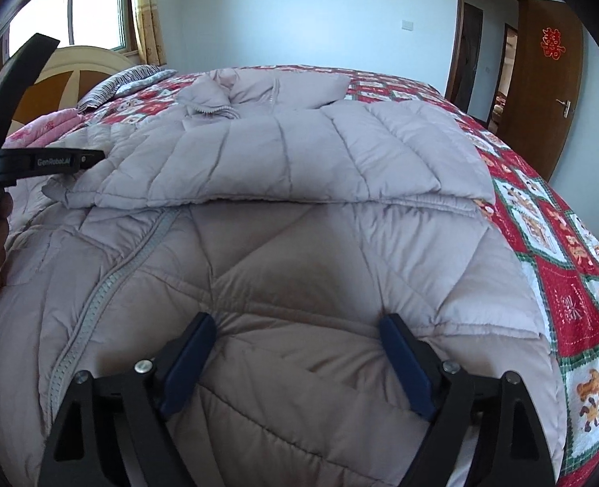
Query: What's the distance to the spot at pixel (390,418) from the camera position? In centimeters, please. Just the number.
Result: 7.2
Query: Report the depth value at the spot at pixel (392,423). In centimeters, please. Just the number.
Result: 7.0
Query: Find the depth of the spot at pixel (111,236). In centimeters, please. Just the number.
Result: 11.8
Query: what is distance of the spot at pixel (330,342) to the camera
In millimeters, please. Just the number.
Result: 97
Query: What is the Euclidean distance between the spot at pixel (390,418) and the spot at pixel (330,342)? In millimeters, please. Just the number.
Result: 42
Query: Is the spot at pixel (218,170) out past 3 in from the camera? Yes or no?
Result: Yes.
